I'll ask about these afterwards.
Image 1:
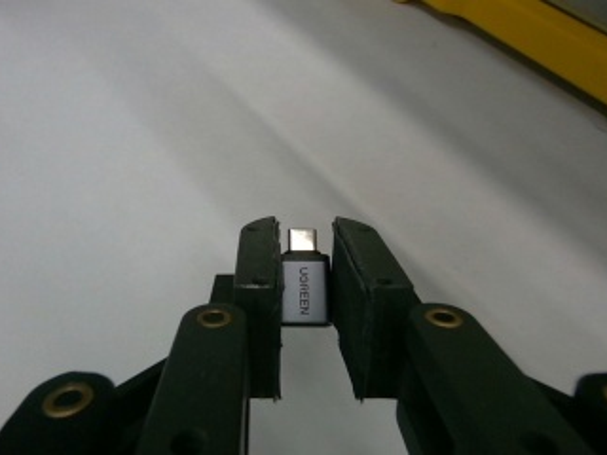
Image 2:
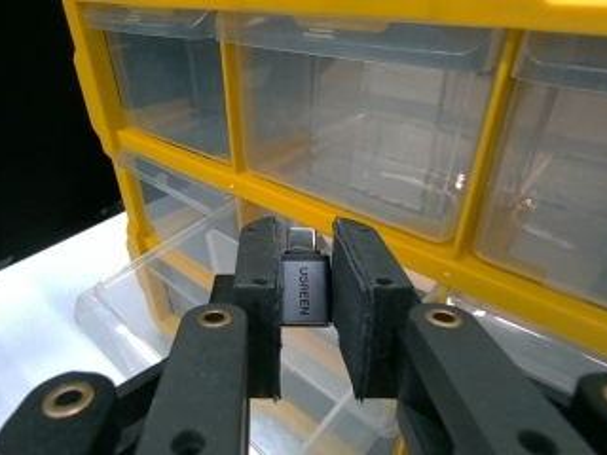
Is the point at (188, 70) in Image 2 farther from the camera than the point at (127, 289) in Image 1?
yes
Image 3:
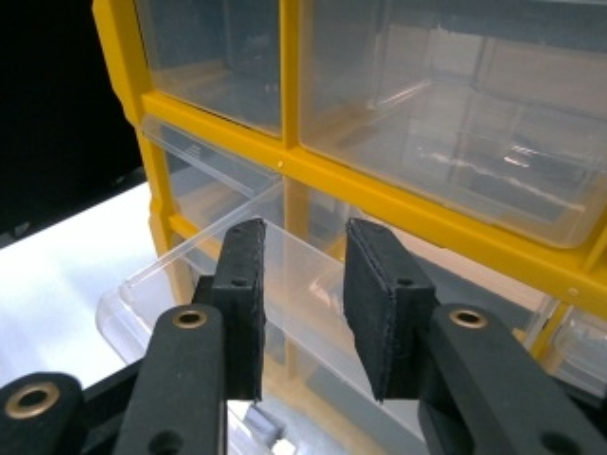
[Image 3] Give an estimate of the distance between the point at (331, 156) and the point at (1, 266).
approx. 0.433m
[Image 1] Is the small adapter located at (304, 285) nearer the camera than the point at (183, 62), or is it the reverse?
the small adapter located at (304, 285)
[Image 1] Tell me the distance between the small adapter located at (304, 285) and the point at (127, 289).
approx. 0.074m
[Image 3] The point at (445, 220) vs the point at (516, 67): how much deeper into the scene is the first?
approx. 0.031m
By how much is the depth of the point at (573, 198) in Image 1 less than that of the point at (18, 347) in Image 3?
0.189m
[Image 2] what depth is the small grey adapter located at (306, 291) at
approx. 0.096m
